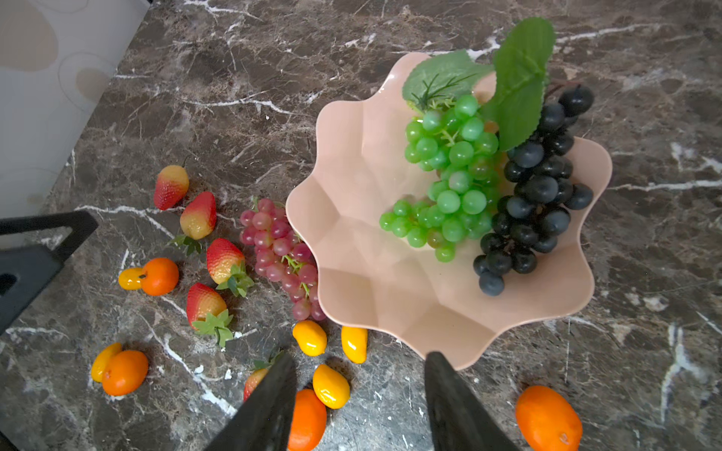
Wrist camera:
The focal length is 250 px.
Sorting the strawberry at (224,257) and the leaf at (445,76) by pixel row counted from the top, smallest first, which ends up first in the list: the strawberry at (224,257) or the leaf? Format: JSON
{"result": "the leaf"}
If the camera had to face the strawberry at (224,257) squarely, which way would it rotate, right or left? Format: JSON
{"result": "left"}
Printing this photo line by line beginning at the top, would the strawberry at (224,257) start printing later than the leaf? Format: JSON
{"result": "yes"}
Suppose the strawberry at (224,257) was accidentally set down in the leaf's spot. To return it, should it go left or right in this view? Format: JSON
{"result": "left"}
